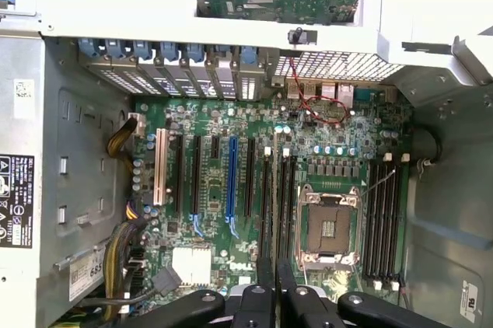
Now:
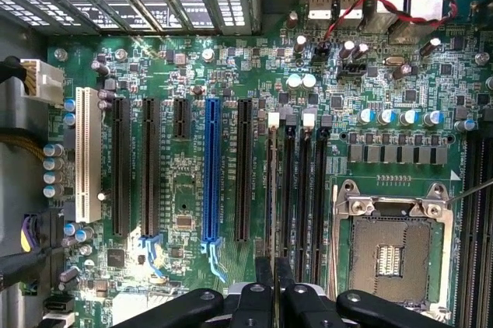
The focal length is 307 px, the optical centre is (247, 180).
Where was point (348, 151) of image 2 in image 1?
[307, 168]
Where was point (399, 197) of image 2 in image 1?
[334, 193]
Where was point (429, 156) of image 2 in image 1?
[349, 172]
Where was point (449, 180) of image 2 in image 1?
[361, 185]
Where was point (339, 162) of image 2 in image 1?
[302, 174]
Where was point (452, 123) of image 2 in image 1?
[362, 154]
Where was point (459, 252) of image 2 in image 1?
[365, 224]
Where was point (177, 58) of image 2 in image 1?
[213, 113]
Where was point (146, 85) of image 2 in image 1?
[194, 127]
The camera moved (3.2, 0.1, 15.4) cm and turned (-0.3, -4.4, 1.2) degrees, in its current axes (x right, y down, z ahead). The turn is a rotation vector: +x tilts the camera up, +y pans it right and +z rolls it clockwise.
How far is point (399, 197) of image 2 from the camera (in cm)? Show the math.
In image 1: (334, 193)
Lens distortion: small
Corrected for the turn = (334, 193) rotated by (0.3, 4.4, -1.2) degrees = (360, 190)
Disparity in x = 360 - 399 = -39 px
Pixels from centre = 360 - 247 = 113 px
Depth = (focal length * move right - pixels from centre * move ahead) / disparity = (307 * 3.2 - 113 * 15.4) / (-39) = (982.4 - 1740.2) / (-39) = -757.8 / (-39) = 19.4 cm
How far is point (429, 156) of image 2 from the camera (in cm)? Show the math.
In image 1: (349, 172)
Lens distortion: small
Corrected for the turn = (349, 172) rotated by (0.3, 4.4, -1.2) degrees = (376, 168)
Disparity in x = 376 - 429 = -53 px
Pixels from centre = 376 - 247 = 129 px
Depth = (focal length * move right - pixels from centre * move ahead) / disparity = (307 * 3.2 - 129 * 15.4) / (-53) = (982.4 - 1986.6) / (-53) = -1004.2 / (-53) = 18.9 cm
